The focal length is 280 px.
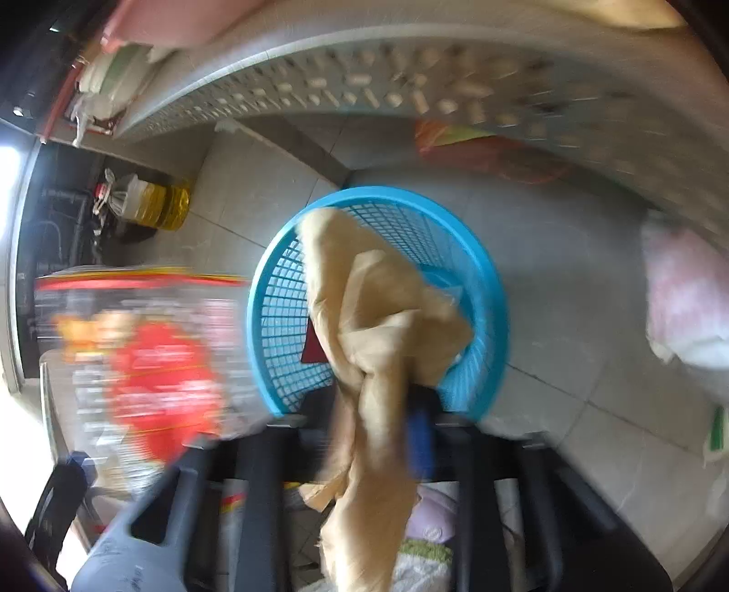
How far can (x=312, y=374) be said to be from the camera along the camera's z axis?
30.8 cm

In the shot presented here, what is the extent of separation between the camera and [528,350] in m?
0.339

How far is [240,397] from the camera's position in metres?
0.574

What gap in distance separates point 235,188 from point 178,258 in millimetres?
348

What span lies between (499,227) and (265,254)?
1.038 ft

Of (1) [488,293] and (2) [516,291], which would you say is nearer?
(1) [488,293]

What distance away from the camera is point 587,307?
30.4 cm

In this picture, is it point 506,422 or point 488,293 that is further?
point 506,422

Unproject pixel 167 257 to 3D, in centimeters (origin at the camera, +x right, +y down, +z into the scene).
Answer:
(-74.9, -14.2, 80.6)

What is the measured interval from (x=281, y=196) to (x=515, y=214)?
465 millimetres

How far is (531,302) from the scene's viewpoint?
1.124 ft

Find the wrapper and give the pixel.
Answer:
(154, 345)

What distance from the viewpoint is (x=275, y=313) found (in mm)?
309

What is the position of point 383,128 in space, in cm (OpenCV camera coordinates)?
(2.1, -31.6, 45.2)

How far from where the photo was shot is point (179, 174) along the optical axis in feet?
2.243

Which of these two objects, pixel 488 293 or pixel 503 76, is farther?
pixel 488 293

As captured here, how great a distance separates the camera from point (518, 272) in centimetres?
35.2

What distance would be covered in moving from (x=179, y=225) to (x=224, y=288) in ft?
1.391
